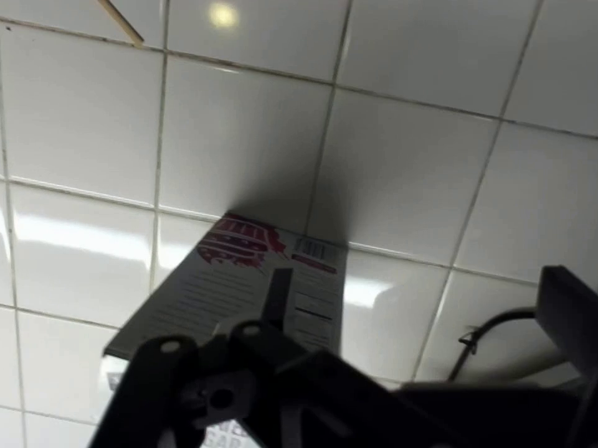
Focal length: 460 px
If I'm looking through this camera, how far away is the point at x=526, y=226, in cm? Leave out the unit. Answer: 31.4
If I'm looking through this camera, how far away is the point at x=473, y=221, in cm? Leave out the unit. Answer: 31.8
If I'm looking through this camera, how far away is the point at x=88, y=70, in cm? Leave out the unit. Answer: 31.6
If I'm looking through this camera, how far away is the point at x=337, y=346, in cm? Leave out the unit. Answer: 22.9
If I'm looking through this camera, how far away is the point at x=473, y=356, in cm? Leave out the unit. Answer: 35.8
